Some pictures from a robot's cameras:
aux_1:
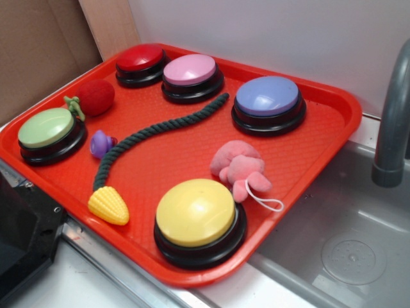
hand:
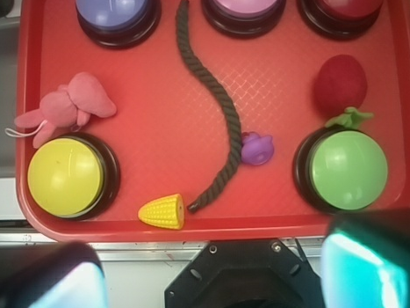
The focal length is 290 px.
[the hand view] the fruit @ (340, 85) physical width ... 4.9 centimeters
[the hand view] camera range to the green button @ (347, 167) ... 25.3 centimeters
